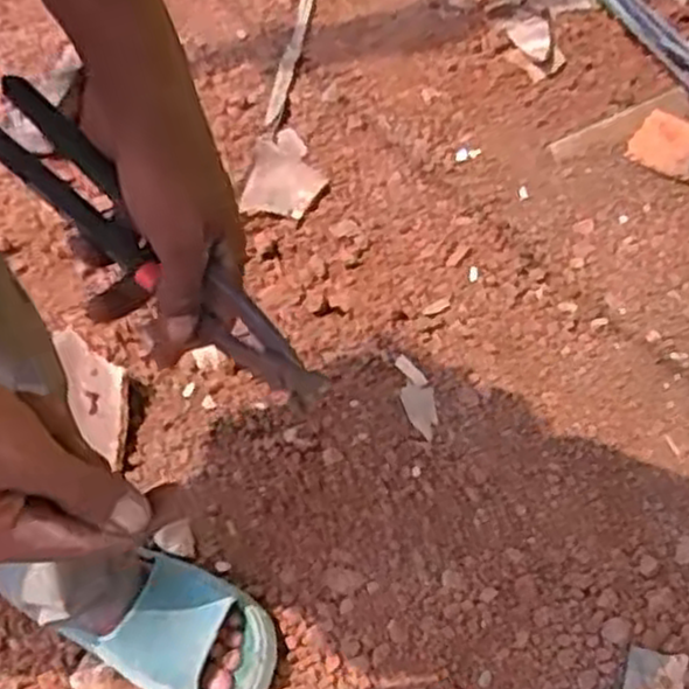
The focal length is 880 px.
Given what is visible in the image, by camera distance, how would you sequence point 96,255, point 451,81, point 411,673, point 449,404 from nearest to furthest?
point 96,255, point 411,673, point 449,404, point 451,81

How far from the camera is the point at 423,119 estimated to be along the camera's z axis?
1359 mm

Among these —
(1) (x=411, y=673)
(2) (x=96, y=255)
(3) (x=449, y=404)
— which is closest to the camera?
(2) (x=96, y=255)

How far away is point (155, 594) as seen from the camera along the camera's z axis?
837 millimetres

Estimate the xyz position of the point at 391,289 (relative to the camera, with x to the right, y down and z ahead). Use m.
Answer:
(0.066, -0.065, 1.157)

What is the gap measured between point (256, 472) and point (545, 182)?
0.578m

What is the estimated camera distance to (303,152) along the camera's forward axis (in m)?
1.322

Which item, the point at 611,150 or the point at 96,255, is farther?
the point at 611,150

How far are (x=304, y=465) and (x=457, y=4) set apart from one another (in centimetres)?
87.7

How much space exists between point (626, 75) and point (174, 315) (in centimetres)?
106.5

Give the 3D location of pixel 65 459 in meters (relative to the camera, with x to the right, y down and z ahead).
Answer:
(-0.118, 0.052, 0.394)

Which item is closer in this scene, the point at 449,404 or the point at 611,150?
the point at 449,404

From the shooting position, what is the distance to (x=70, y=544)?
1.311 ft

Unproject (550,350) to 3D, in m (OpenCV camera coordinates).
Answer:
(0.255, 0.011, 1.060)

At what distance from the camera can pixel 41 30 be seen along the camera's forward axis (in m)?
1.622

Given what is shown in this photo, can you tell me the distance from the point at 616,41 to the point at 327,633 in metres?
1.010

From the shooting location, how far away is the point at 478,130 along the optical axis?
4.388ft

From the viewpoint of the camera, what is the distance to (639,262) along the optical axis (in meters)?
1.133

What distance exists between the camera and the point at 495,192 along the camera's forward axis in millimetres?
1273

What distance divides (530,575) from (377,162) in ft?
2.246

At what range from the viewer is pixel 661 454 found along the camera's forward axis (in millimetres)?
942

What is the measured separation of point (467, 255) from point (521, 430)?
11.51 inches

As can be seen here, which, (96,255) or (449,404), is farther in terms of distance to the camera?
(449,404)
